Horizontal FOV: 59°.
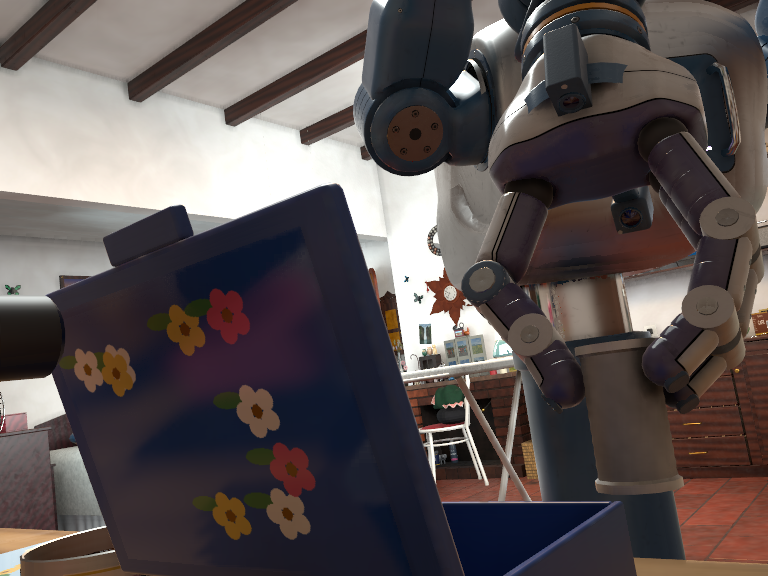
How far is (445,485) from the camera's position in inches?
204.05

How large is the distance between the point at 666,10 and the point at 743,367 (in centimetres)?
381.7

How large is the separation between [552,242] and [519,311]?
16.41 inches

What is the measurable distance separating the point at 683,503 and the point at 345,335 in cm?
393.9

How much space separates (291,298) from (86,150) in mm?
4403

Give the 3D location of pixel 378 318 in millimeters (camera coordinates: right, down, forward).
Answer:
(-1, 6, 126)

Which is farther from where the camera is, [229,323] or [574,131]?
[574,131]

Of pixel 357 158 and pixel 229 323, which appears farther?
pixel 357 158

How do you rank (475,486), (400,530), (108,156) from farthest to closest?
1. (475,486)
2. (108,156)
3. (400,530)

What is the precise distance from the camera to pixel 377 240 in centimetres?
636.7

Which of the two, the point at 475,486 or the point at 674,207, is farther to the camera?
the point at 475,486

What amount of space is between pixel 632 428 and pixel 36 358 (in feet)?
0.610

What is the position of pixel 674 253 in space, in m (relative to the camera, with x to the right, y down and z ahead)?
(0.320, -0.038, 0.744)

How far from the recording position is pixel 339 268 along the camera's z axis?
0.407 ft

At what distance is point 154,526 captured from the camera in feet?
0.597

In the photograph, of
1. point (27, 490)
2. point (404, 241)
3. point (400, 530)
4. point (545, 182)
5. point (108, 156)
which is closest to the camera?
point (400, 530)

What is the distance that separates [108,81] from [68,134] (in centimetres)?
50.6

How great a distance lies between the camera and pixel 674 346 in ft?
0.736

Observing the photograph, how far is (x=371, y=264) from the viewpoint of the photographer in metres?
6.593

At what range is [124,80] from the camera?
4358 millimetres

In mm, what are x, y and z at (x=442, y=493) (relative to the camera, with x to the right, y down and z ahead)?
(421, 1480, 4866)

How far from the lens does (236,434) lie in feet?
0.500

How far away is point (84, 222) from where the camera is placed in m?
4.799
